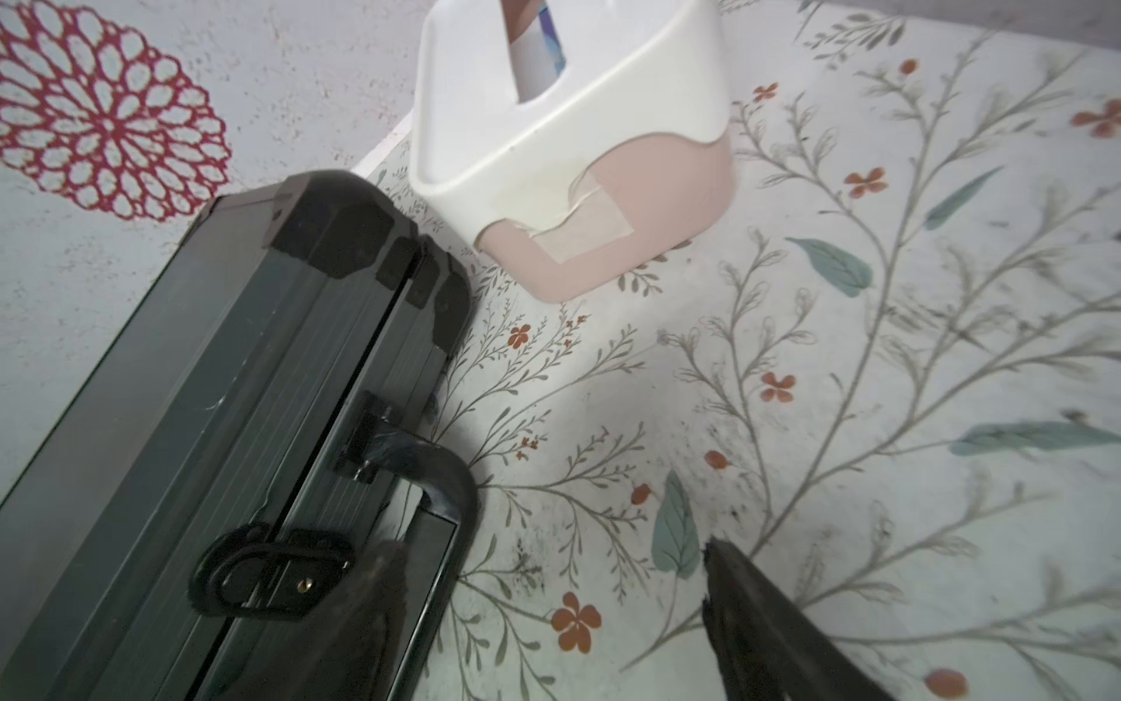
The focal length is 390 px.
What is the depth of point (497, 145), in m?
0.135
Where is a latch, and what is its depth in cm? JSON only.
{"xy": [254, 578], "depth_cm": 15.7}
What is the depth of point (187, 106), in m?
0.373
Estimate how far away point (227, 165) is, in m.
0.412
